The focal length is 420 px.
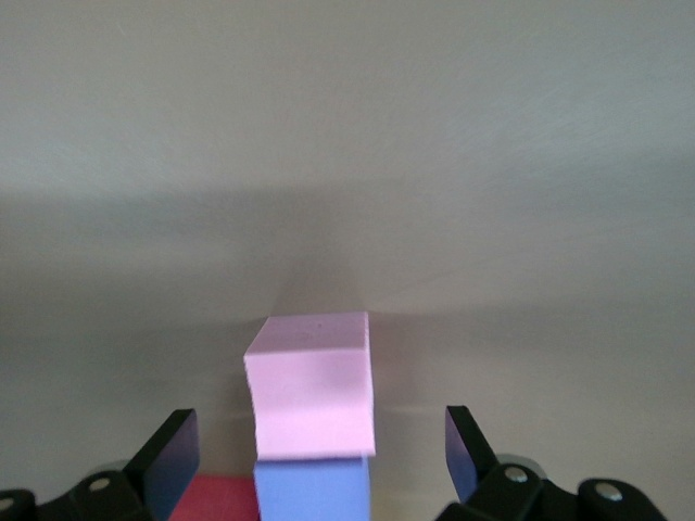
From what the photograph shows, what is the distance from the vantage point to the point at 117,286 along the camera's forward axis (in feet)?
0.910

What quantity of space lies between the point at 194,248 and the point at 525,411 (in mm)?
243

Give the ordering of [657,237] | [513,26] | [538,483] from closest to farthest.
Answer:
[538,483] < [513,26] < [657,237]

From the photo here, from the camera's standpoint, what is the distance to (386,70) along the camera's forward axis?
0.785 feet

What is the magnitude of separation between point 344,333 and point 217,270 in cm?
9.6

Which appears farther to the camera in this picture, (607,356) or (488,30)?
(607,356)

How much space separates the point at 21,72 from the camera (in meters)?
0.251

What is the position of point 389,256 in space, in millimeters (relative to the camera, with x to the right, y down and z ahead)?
(24, -3, 263)

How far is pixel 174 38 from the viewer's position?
0.242 meters

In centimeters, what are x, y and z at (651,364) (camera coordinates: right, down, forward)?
(19.4, 6.6, 26.8)

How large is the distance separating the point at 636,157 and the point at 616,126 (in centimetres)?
2.2

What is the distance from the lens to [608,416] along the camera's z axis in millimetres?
277

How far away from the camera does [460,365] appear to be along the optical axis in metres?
0.276

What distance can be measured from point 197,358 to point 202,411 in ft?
0.129

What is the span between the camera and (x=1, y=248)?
0.277 meters

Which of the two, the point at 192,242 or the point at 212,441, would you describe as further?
the point at 212,441

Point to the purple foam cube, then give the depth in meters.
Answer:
(313, 402), 0.216 meters

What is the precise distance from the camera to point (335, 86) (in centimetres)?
24.3
